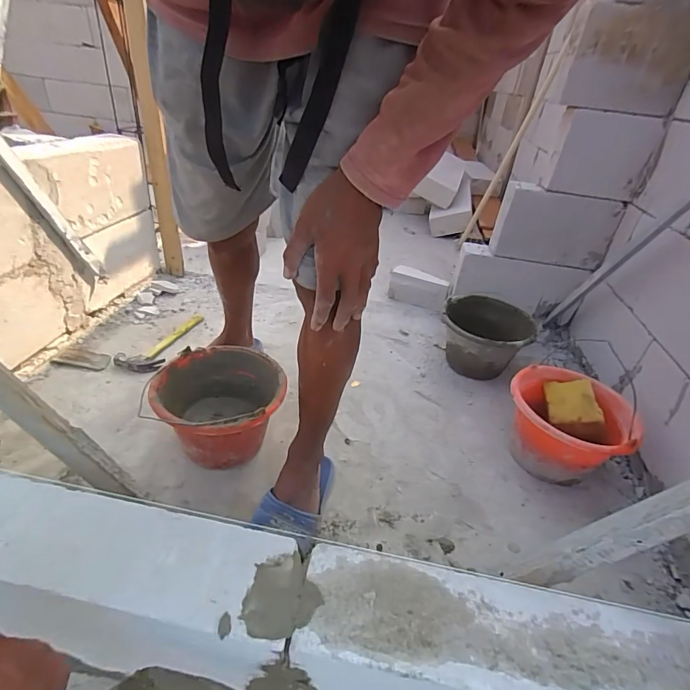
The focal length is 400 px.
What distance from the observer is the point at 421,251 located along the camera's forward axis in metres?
1.890

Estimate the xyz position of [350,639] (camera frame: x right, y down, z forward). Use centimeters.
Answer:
(0.5, 26.6, 36.6)

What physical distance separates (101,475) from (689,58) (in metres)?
1.393

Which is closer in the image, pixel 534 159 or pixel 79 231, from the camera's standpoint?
pixel 79 231

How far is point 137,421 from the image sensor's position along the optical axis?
2.825ft

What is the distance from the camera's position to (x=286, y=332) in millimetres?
1183

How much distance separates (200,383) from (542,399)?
2.375 ft

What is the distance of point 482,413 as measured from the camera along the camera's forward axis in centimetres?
97.1

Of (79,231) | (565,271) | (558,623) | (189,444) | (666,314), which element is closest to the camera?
(558,623)

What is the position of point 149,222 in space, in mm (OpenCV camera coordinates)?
(-603, -377, 1249)

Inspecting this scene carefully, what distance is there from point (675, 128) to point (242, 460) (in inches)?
47.02

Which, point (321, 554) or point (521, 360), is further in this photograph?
point (521, 360)

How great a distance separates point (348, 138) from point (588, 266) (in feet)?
3.310

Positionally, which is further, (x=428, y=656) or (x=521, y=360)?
(x=521, y=360)

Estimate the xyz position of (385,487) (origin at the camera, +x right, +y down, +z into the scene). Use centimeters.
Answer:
(7.9, 27.5, 78.1)

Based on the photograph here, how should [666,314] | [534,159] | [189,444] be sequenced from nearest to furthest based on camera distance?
[189,444] < [666,314] < [534,159]

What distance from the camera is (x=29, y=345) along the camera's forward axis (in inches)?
35.66

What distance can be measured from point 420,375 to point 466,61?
82.0cm

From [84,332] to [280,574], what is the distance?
0.913 metres

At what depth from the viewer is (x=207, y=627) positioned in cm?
37.0

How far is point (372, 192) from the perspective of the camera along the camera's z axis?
1.327 ft

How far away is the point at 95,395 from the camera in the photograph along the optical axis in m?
0.905

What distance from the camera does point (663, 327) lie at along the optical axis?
0.851 metres
